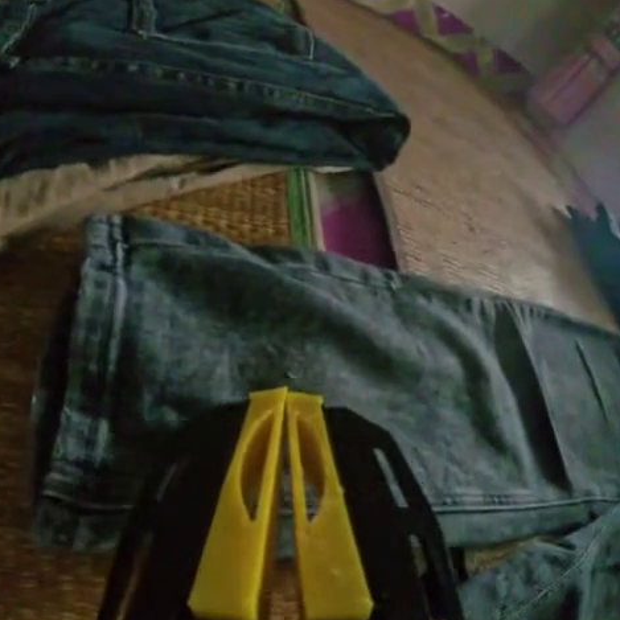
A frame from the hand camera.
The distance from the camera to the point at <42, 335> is 177mm.
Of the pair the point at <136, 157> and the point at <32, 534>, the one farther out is the point at <136, 157>.
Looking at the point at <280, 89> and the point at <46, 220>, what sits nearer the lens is the point at <46, 220>.
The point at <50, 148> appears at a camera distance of 196mm.
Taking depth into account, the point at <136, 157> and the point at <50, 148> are 60mm apart.
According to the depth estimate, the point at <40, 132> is 189mm from the camera.
